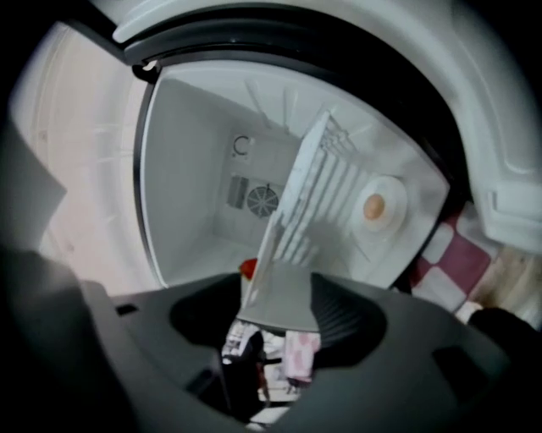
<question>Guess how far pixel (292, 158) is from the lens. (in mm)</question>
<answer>about 288 mm</answer>
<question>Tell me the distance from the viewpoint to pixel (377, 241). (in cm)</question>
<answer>about 21.0 cm</answer>
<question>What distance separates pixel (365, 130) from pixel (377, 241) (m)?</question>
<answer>about 0.205 m</answer>
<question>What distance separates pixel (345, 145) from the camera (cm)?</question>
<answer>about 18.3 cm</answer>
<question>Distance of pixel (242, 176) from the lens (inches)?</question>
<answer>about 12.3 in</answer>
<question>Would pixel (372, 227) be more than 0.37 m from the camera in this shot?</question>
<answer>no</answer>
